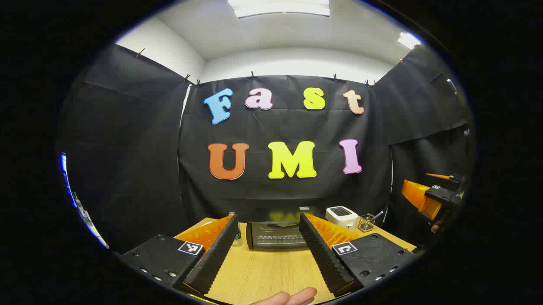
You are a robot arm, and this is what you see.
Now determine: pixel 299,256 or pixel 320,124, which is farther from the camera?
pixel 320,124
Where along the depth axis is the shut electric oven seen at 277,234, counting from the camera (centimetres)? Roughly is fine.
about 44 centimetres
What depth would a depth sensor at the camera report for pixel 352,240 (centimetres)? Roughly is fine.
about 7 centimetres
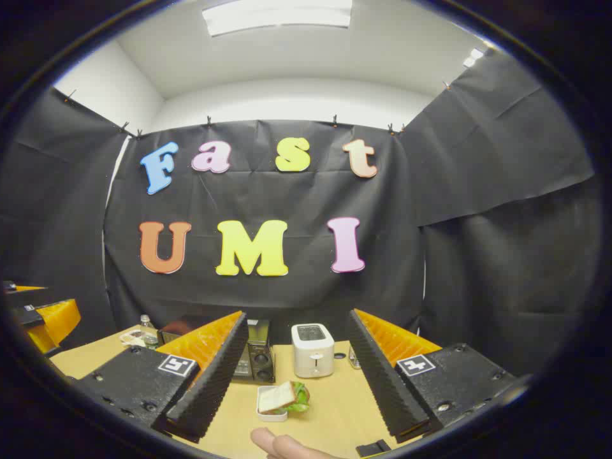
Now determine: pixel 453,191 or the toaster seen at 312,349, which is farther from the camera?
pixel 453,191
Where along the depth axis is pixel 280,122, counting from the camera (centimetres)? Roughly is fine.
about 111 centimetres
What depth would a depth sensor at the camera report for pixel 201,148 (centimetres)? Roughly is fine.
about 99 centimetres
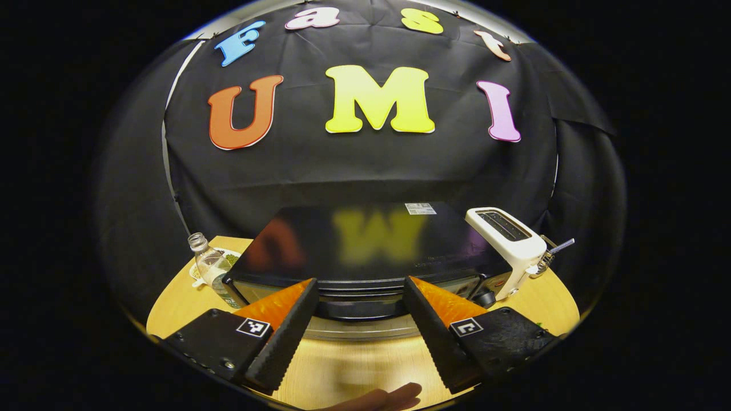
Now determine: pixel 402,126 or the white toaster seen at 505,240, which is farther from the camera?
pixel 402,126
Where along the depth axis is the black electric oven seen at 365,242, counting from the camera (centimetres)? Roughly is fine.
about 20 centimetres
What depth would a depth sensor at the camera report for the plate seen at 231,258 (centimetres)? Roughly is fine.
about 40 centimetres
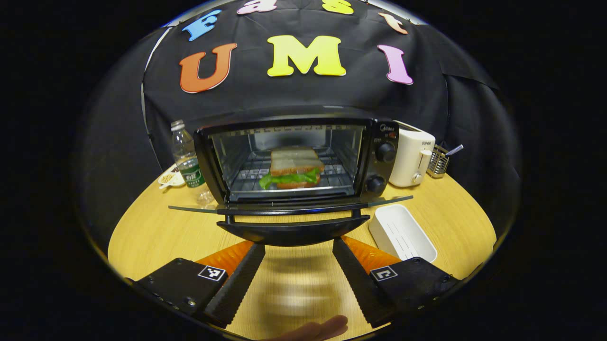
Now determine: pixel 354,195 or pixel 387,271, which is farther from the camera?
pixel 354,195
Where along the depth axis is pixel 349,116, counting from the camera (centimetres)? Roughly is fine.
about 19 centimetres
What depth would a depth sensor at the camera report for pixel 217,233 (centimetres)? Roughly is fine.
about 23 centimetres
